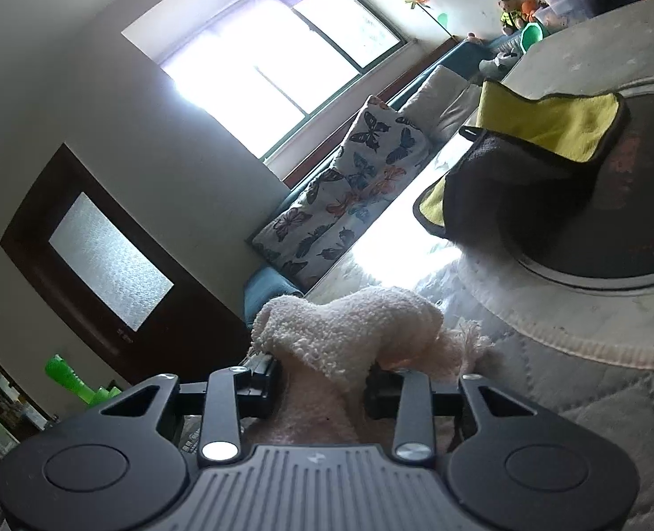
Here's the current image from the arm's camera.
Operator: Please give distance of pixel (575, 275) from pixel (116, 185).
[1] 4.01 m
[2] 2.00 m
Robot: 2
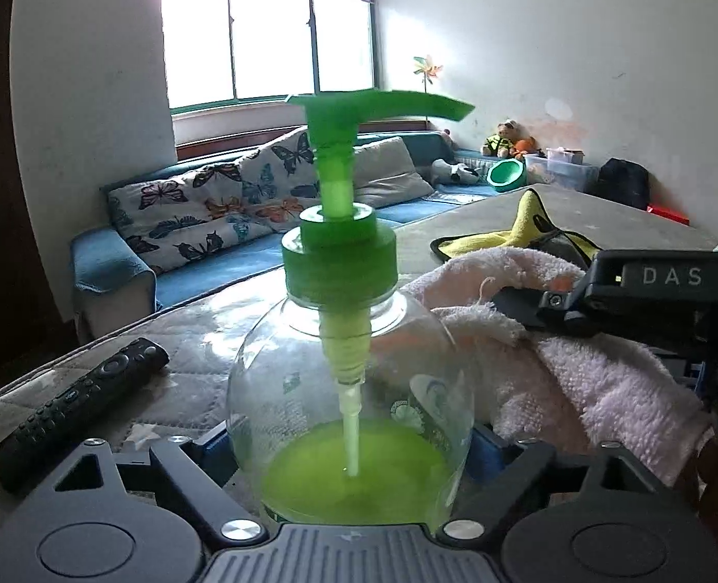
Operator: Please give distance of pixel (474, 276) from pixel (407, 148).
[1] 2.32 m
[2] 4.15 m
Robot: 1
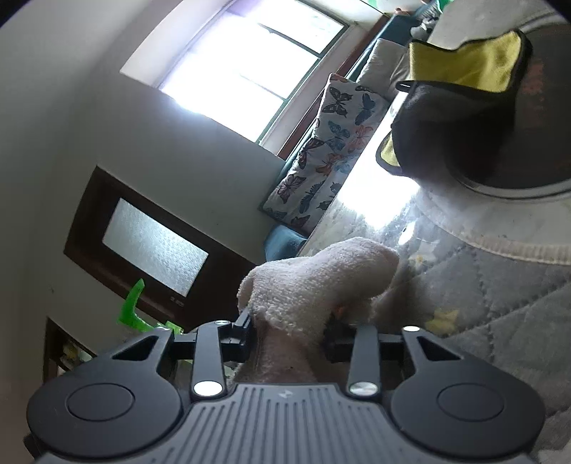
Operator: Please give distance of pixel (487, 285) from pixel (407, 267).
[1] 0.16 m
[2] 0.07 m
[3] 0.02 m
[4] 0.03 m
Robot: 2
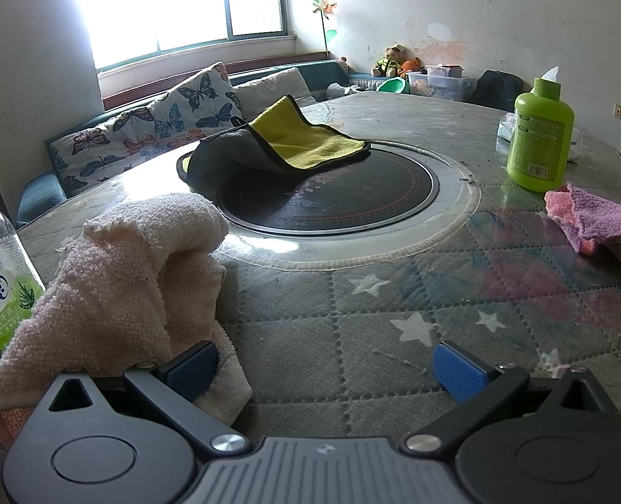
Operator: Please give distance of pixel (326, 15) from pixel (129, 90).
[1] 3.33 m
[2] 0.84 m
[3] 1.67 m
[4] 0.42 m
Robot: 3
